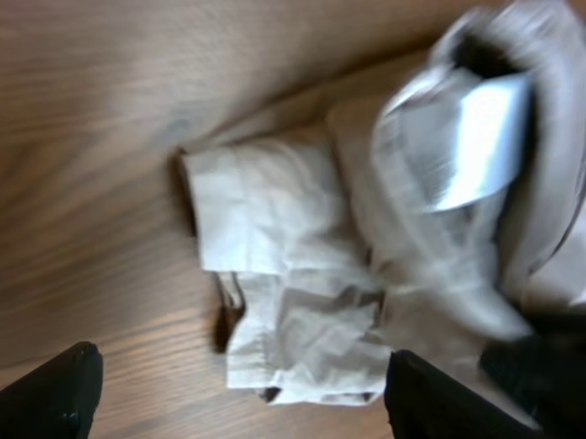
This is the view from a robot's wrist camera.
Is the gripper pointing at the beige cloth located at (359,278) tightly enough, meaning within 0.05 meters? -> No
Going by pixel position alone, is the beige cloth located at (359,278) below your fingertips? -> No
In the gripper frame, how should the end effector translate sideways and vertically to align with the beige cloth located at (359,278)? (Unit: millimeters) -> 76 to the right, 80 down
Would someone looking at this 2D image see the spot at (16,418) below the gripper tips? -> Yes
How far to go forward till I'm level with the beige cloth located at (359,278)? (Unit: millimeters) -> 156
